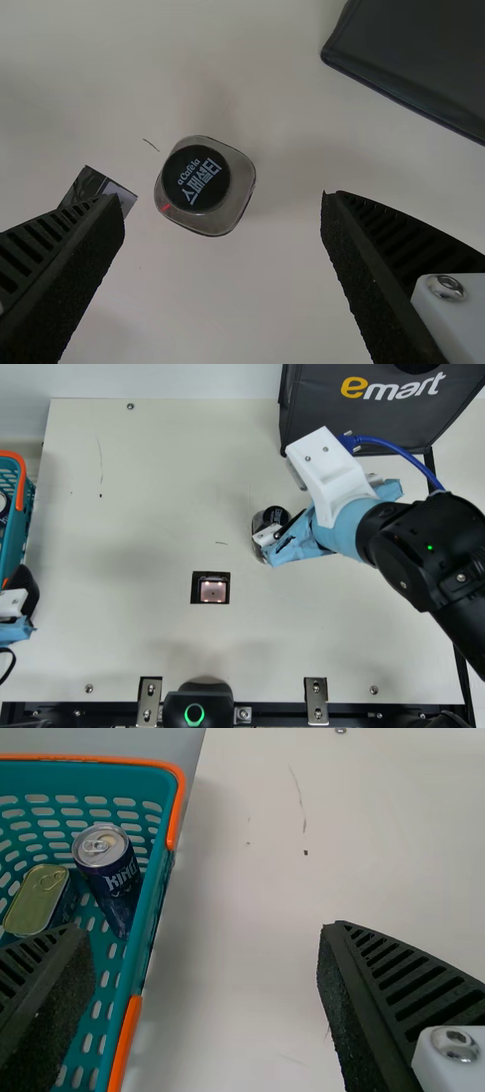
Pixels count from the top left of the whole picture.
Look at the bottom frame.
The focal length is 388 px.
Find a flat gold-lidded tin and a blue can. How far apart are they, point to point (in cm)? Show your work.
Flat gold-lidded tin: pixel (39, 900), depth ~ 46.9 cm
Blue can: pixel (108, 880), depth ~ 37.4 cm
Difference in the image plane ~ 11.7 cm
Depth difference = 46.9 - 37.4 = 9.5 cm
Distance = sqrt(difference in the image plane**2 + depth difference**2) = sqrt(11.7**2 + 9.5**2) = 15.1 cm
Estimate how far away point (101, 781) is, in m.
0.416
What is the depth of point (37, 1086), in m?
0.083
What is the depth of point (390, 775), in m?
0.445
